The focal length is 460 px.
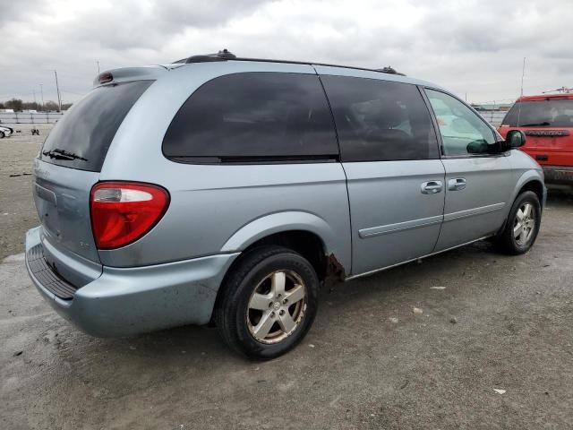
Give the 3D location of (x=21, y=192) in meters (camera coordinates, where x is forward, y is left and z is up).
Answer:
(8.49, 4.86, 0.42)

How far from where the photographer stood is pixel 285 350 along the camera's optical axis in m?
2.92

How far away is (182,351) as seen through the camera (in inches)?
119

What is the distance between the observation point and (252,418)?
236cm

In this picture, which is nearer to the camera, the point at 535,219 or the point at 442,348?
the point at 442,348

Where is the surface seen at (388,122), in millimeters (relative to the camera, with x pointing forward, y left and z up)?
(3439, -754, 687)

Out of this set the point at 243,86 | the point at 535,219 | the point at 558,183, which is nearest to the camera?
the point at 243,86

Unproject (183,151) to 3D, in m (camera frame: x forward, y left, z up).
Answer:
(2.40, 0.53, 0.33)

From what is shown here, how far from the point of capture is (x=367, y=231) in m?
3.20

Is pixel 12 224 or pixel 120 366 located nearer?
pixel 120 366

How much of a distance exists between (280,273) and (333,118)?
1.08 meters

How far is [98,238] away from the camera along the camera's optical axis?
7.43ft

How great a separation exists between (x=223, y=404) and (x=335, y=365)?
737 millimetres

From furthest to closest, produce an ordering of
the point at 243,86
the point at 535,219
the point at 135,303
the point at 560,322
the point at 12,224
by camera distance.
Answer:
the point at 12,224, the point at 535,219, the point at 560,322, the point at 243,86, the point at 135,303

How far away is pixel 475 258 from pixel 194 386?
339 centimetres

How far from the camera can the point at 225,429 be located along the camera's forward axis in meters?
2.27

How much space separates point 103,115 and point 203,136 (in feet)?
1.99

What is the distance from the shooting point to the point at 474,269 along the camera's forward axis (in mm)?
4531

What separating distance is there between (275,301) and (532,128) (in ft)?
20.9

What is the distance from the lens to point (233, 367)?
283 cm

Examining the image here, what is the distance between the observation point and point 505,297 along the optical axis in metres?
3.84

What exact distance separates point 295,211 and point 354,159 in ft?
2.08

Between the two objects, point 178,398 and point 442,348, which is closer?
point 178,398
